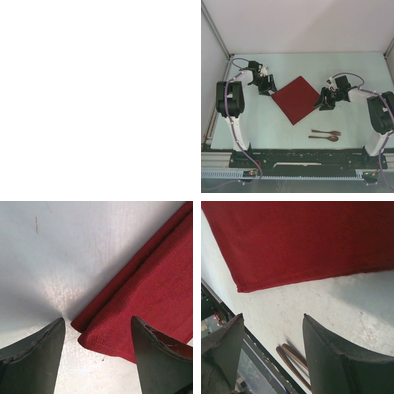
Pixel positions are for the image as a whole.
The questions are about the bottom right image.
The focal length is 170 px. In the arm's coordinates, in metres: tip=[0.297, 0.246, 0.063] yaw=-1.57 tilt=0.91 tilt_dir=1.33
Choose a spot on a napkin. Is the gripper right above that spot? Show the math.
Napkin: at (304, 241)
Where the gripper would land: (312, 294)
Offset right in the image ≈ -0.014 m
Offset up in the image ≈ 0.051 m
Image right, in the arm's axes = (cos(yaw), sin(yaw)) = (cos(-1.57), sin(-1.57)) = (0.001, -1.000)
Image up, in the arm's axes = (-sin(yaw), cos(yaw)) = (1.000, 0.001)
Move = offset right × image right + offset up × image up = -0.014 × (0.001, -1.000) + 0.051 × (1.000, 0.001) = (0.051, 0.014) m
New position = tip + move = (0.297, 0.246) + (0.051, 0.014) = (0.348, 0.260) m
Length of the move = √(0.051² + 0.014²) = 0.053 m
Lined up (within 0.02 m)? 0.053 ≥ 0.02, so no
